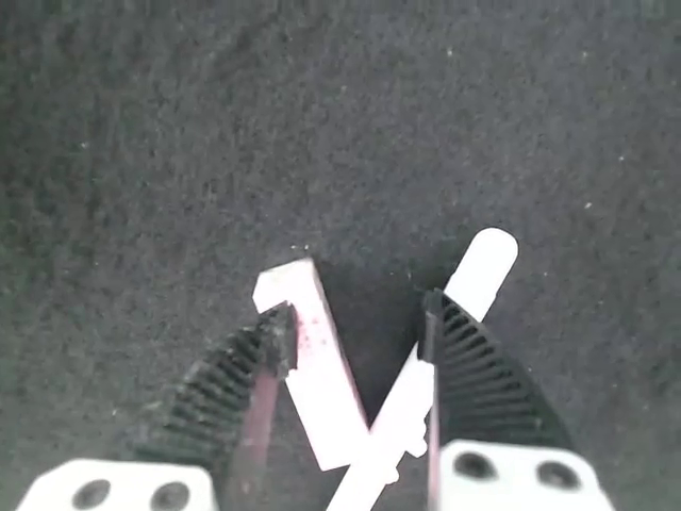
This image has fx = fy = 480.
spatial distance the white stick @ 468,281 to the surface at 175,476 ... 8.3cm
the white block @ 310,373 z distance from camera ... 12.7cm
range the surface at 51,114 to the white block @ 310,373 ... 8.7cm
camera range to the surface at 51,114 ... 11.0cm
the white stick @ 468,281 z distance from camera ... 12.6cm
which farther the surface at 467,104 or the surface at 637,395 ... the surface at 637,395
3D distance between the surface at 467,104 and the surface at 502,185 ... 2.2cm
